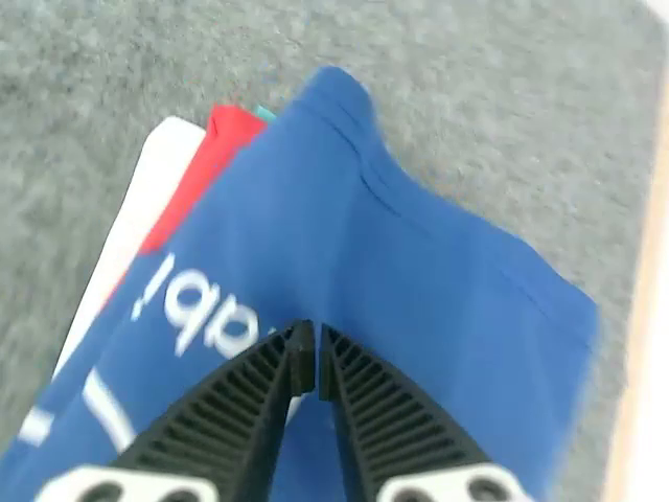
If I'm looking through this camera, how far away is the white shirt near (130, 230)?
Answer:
196 mm
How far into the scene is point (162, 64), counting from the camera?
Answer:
207 mm
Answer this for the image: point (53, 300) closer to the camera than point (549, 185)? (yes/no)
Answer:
Yes
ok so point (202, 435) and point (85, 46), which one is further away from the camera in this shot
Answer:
Point (85, 46)
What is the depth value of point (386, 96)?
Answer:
267 mm
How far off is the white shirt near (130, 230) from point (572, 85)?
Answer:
322 mm
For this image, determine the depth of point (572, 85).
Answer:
351 mm
